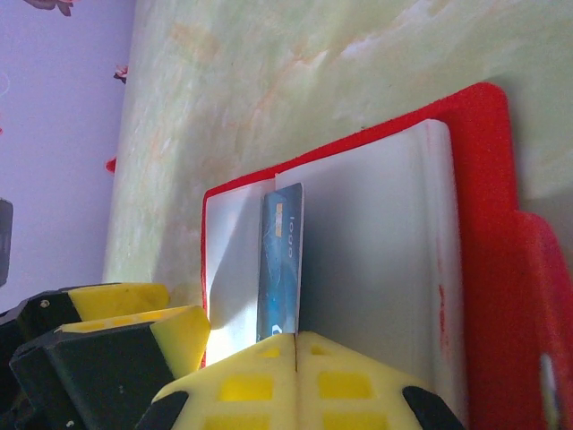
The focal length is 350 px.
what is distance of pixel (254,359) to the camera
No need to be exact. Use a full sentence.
Pixel (254,359) sits 76 mm from the camera.
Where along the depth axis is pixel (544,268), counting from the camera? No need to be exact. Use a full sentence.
The depth of pixel (544,268) is 65 mm.
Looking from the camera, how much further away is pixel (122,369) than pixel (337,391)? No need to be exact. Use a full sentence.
From the camera, pixel (122,369) is more distant than pixel (337,391) by 66 mm.
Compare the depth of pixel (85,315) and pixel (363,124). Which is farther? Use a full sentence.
Measured from the camera, the farther of pixel (85,315) and pixel (363,124) is pixel (85,315).
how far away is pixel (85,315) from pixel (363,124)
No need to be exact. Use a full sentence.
Pixel (363,124) and pixel (85,315) sit about 214 mm from each other.
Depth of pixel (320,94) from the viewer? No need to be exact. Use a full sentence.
Pixel (320,94) is at a depth of 133 mm.
